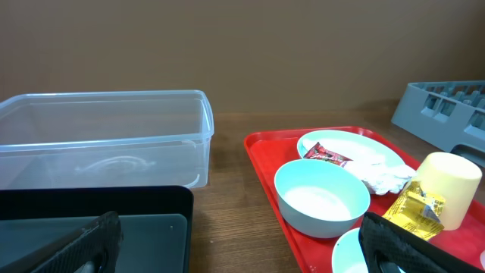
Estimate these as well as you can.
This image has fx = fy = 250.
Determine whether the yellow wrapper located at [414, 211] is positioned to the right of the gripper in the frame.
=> yep
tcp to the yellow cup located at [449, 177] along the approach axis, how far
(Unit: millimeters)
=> About 179 mm, forward only.
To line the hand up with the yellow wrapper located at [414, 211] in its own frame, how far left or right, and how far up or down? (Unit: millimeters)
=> Move 217 mm to the right and 146 mm down.
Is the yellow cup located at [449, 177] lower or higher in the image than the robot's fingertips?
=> In the image, the yellow cup located at [449, 177] appears higher than the robot's fingertips.
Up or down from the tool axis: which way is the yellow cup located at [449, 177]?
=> To aim directly at the yellow cup located at [449, 177], the end effector must shift, in its own frame, down.
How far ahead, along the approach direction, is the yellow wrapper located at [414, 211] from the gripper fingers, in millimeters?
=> Around 165 mm to go.
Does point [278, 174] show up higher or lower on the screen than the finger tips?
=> Point [278, 174] is higher in the 2D image.
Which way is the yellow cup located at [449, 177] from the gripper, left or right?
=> The yellow cup located at [449, 177]? right.
